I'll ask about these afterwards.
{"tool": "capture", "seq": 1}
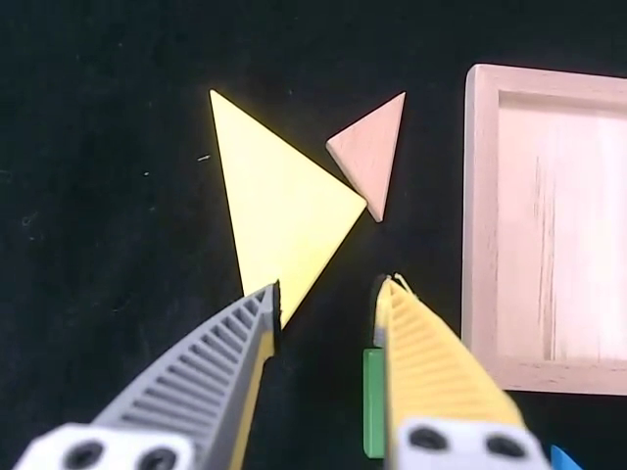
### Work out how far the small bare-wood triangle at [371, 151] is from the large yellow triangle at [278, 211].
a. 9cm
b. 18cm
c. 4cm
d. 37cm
c.

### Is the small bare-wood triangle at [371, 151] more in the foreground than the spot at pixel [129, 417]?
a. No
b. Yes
a.

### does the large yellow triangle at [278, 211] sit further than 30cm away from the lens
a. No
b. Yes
a.

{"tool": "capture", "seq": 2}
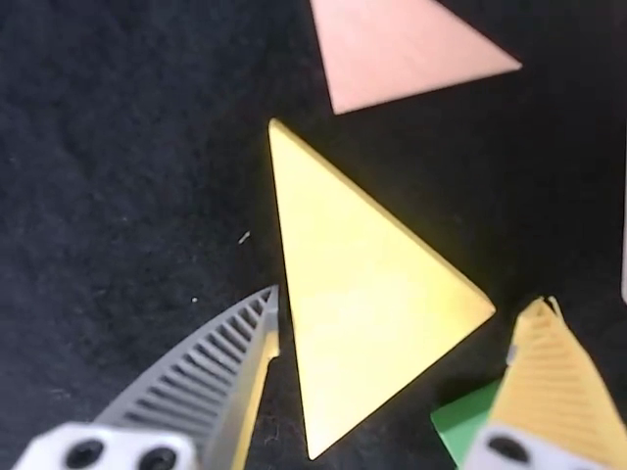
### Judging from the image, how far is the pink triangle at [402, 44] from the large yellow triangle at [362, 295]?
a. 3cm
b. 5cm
b.

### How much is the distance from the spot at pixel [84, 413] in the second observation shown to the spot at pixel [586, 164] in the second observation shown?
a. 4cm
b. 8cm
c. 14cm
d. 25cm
c.

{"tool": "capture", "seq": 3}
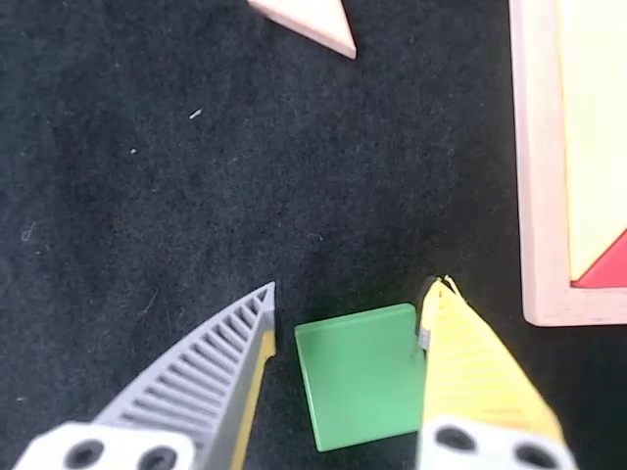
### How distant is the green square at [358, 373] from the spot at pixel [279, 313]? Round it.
3cm

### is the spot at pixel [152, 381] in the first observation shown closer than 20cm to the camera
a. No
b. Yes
b.

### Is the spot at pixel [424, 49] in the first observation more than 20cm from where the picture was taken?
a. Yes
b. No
b.

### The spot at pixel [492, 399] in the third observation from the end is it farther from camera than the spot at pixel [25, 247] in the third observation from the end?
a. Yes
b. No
b.

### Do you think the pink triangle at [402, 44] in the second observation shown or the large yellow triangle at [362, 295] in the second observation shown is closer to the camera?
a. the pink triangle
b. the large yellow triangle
a.

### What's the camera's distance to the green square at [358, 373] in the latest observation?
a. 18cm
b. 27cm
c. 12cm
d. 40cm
c.

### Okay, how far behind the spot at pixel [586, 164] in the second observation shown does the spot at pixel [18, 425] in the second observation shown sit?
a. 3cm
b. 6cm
a.

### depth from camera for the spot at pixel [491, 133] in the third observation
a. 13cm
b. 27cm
a.

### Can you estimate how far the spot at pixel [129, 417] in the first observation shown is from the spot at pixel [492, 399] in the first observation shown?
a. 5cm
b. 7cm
b.

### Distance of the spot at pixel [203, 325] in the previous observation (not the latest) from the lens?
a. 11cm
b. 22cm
a.

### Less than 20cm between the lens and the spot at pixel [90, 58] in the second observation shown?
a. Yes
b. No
a.

